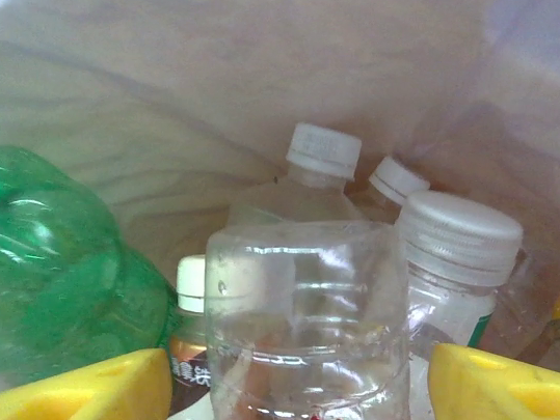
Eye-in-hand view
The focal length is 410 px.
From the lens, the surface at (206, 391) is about 13 cm away.
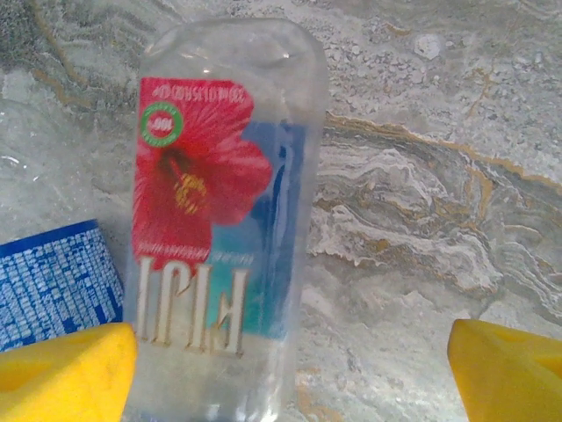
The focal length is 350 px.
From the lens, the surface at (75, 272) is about 11 cm away.
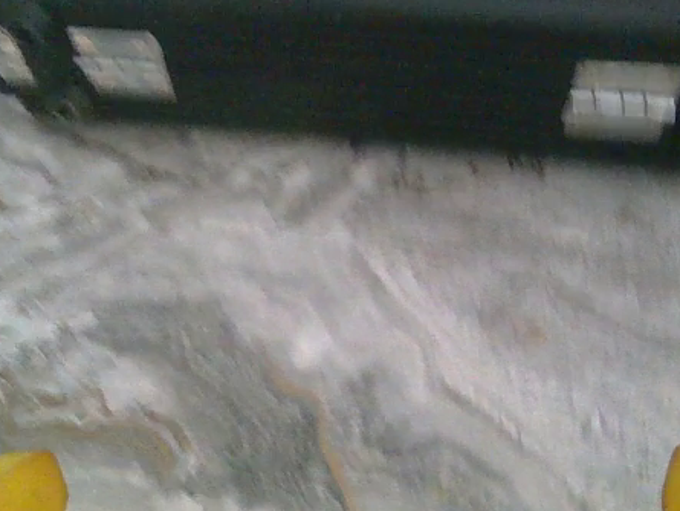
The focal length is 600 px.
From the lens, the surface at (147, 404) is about 17 cm away.
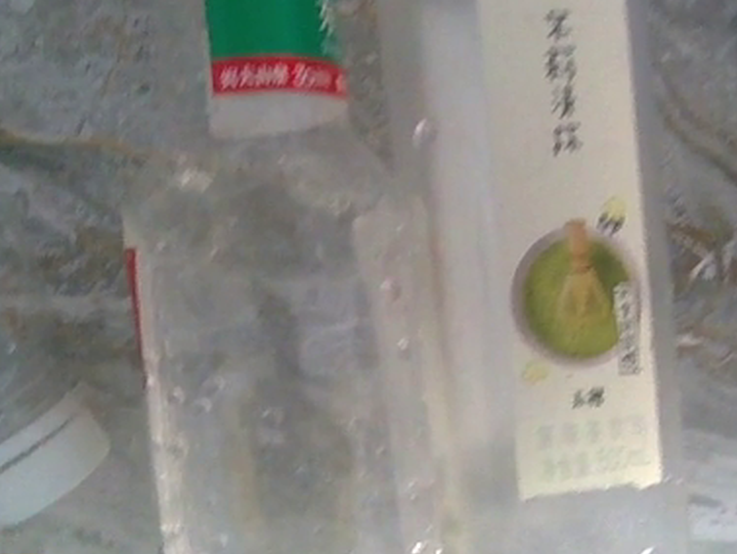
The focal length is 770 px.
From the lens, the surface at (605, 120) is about 16 cm away.
